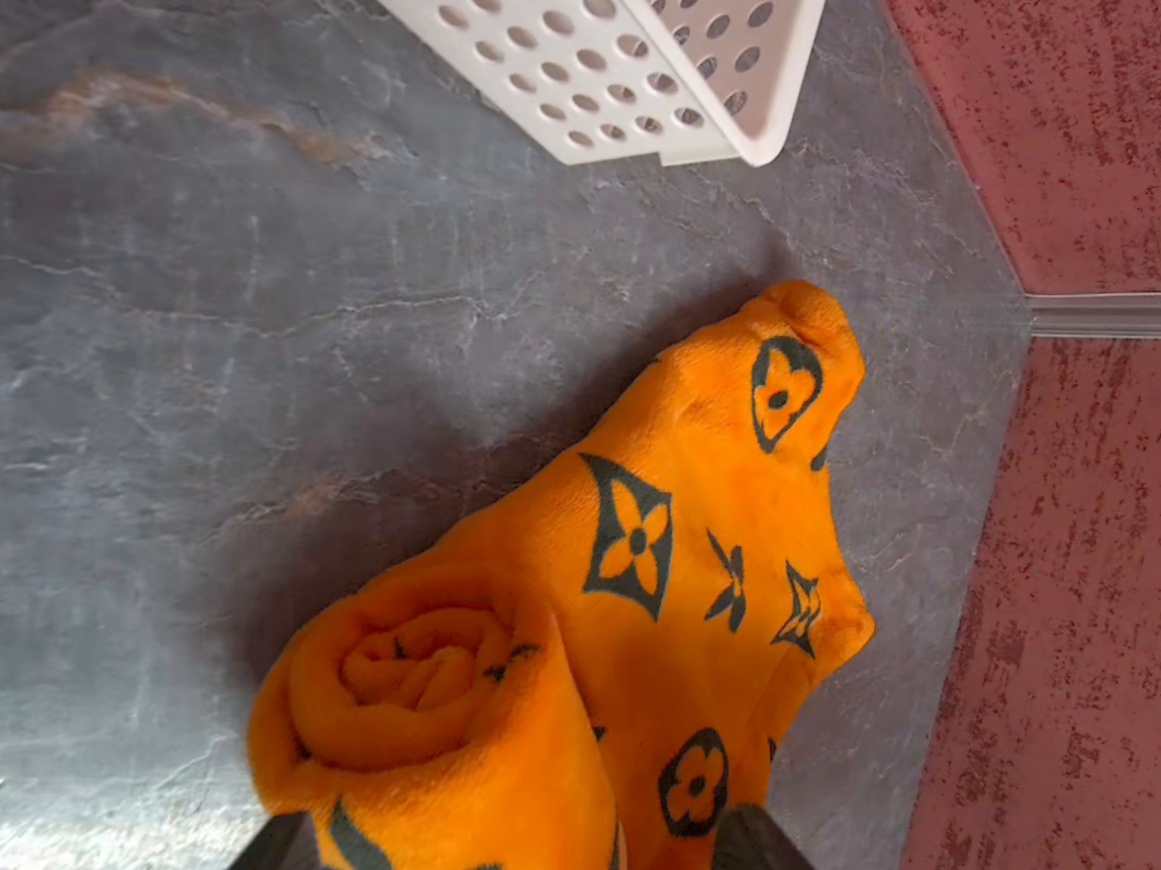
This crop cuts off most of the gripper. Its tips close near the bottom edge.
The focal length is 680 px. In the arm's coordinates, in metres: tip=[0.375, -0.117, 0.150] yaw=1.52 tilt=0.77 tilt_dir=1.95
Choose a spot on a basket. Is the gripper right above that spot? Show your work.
Basket: at (627, 11)
Going straight down, the gripper lands at: (202, 574)
Gap right in the picture ≈ 0.089 m
Gap up in the picture ≈ 0.139 m
Picture right, in the arm's axes = (cos(yaw), sin(yaw)) = (cos(1.52), sin(1.52)) = (0.051, 0.999)
Picture up, in the arm's axes = (-sin(yaw), cos(yaw)) = (-0.999, 0.051)
Move = gap right * picture right + gap up * picture up = 0.089 * (0.051, 0.999) + 0.139 * (-0.999, 0.051) = (-0.134, 0.096) m
New position = tip + move = (0.375, -0.117) + (-0.134, 0.096) = (0.241, -0.021) m
Distance to move = sqrt((-0.134)^2 + 0.096^2) = 0.165 m
Lined up (within 0.02 m)? 0.165 >= 0.02, so no
